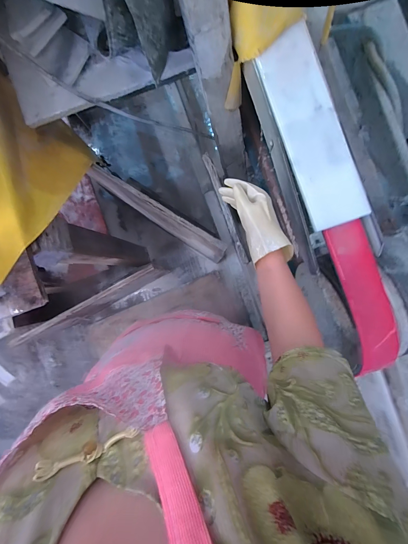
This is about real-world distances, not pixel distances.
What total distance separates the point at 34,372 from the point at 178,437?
1.41 m

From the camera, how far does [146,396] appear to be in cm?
20.9

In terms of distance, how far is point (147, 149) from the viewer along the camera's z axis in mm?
1268

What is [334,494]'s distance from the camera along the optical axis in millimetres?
147

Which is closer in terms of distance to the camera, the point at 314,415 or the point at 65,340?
the point at 314,415

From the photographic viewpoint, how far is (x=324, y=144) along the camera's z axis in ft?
1.44

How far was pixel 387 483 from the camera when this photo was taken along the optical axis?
0.510ft

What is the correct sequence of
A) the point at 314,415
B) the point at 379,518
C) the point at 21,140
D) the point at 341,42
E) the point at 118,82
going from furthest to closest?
the point at 341,42 > the point at 21,140 > the point at 118,82 > the point at 314,415 > the point at 379,518

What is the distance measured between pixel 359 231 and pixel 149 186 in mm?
1052

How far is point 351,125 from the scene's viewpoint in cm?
123.5

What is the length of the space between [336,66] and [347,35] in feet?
0.49

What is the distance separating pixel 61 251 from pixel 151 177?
0.84 metres

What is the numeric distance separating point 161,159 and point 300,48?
0.93 m

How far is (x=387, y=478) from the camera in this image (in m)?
0.16

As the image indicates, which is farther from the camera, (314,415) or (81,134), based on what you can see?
(81,134)

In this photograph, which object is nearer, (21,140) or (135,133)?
(21,140)

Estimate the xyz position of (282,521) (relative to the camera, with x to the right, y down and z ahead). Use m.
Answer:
(0.043, 0.135, 0.134)

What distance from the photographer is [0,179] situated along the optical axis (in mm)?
456

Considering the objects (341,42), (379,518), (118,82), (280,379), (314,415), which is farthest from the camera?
(341,42)

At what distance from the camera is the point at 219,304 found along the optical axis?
4.019 ft

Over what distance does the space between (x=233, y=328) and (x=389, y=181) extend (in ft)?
3.48

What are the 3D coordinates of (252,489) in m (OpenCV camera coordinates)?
(0.029, 0.133, 0.152)

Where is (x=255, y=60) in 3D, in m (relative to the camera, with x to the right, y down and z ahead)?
(0.093, -0.381, 0.445)
